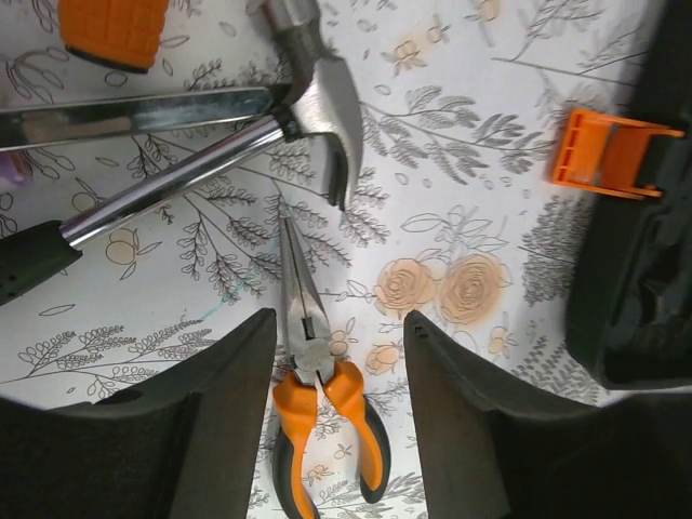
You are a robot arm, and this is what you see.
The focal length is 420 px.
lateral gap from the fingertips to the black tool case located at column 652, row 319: 191 millimetres right.
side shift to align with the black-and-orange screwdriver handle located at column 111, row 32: 59 millimetres left.
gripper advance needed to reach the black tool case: 56 millimetres.
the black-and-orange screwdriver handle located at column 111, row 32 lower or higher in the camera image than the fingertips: Higher.
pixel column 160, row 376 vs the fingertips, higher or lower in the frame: Lower.
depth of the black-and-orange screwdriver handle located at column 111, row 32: 109 millimetres.
